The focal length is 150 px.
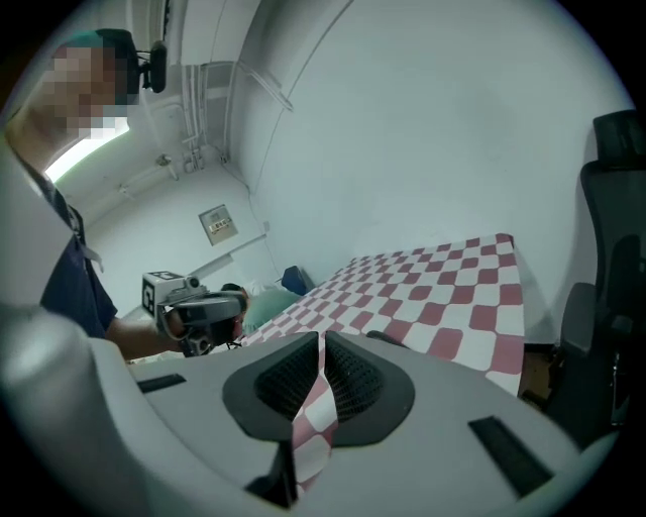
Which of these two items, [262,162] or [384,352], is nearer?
[384,352]

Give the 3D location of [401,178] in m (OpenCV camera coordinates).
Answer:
(0.395, -0.399, 0.675)

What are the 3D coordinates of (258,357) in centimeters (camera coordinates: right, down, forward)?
(-3.3, 5.1, 6.6)

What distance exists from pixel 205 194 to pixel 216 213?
0.40 m

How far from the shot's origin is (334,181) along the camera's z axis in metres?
1.00

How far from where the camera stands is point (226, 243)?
2.21 meters

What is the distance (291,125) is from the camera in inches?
39.15

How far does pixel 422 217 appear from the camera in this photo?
0.69 meters

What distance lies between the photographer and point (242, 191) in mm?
2365

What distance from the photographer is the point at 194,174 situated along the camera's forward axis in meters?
1.93

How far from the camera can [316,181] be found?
3.710 ft

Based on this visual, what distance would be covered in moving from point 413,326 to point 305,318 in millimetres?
491

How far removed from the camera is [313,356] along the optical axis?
92 millimetres

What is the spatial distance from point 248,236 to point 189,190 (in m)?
1.32

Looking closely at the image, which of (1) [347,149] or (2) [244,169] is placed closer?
(1) [347,149]

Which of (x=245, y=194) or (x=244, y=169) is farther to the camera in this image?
(x=245, y=194)

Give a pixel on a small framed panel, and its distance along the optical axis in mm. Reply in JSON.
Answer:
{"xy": [218, 222], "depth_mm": 2159}

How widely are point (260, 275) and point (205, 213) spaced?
1386mm
